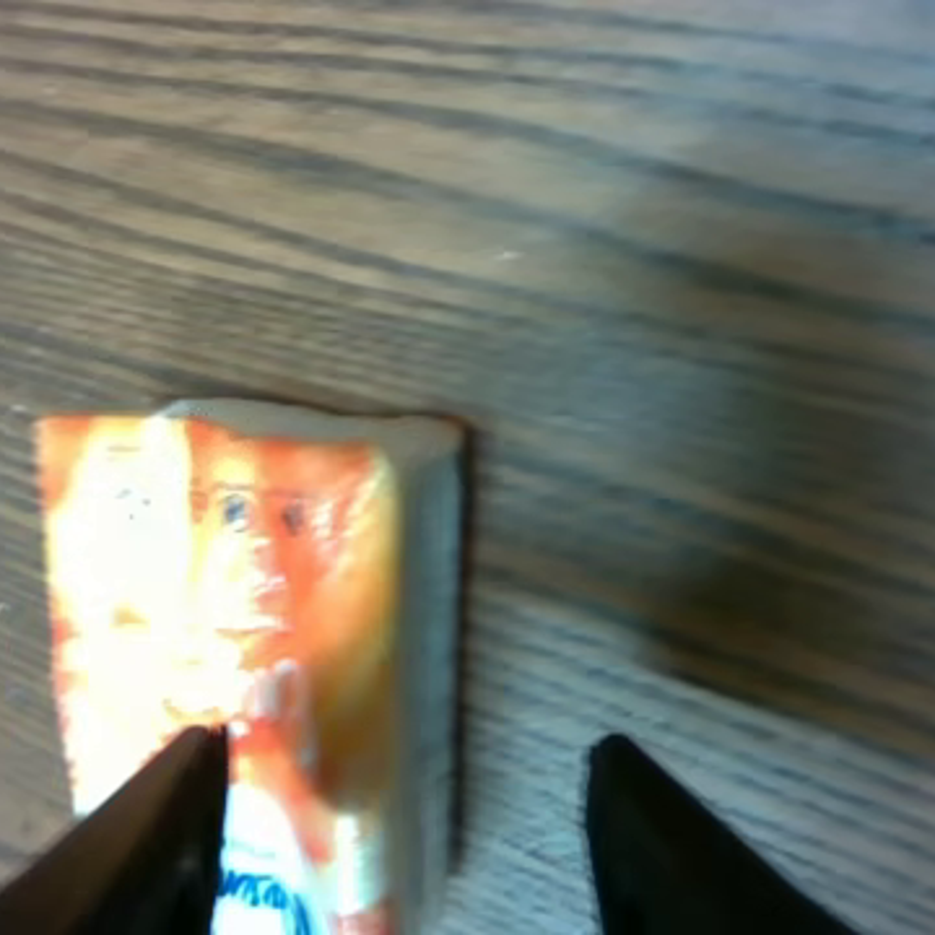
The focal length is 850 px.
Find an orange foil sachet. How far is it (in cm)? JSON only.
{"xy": [255, 518], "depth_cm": 10.0}
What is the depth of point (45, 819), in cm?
15.8
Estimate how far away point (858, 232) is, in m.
0.09
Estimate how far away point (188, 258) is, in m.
0.12
